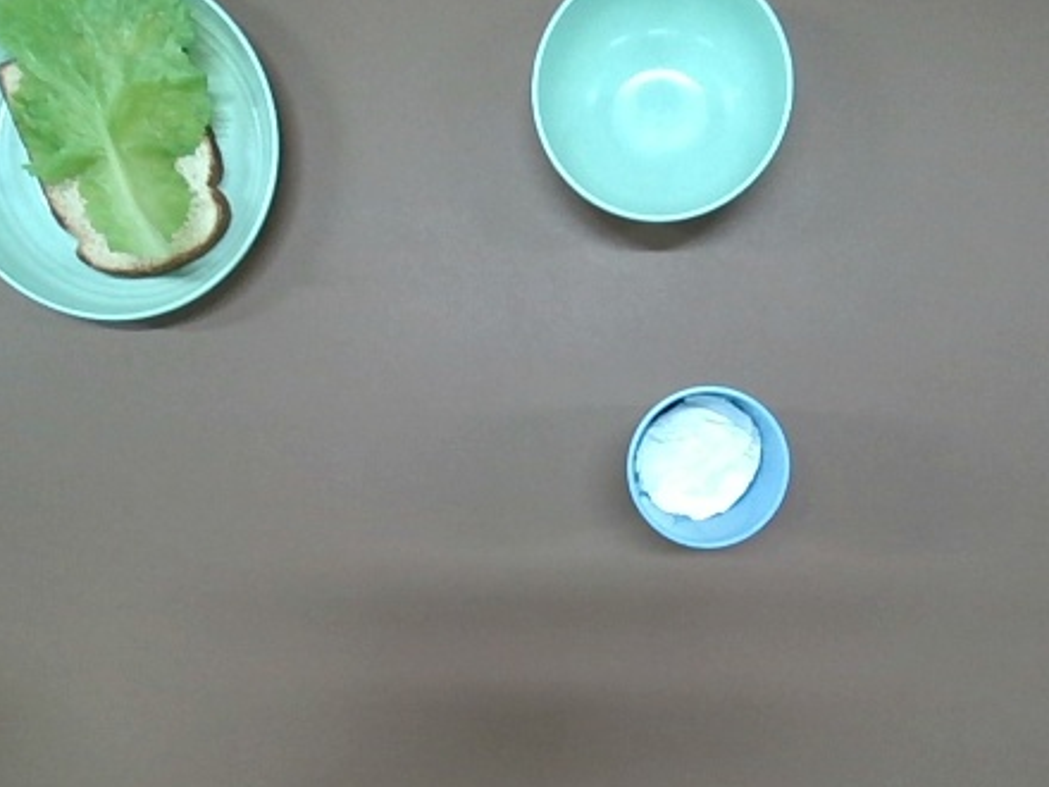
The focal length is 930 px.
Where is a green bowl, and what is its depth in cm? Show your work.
Location: (661, 72)
Opposite edges: (532, 87), (792, 87)
Size in pixels = 792 - 532 = 260 px
Physical size ≈ 13.9 cm
Distance from the camera = focal length * physical size / size in pixels = 930 * 13.9 / 260 = 49.7 cm
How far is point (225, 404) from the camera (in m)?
0.562
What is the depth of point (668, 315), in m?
0.545
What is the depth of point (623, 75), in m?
0.520
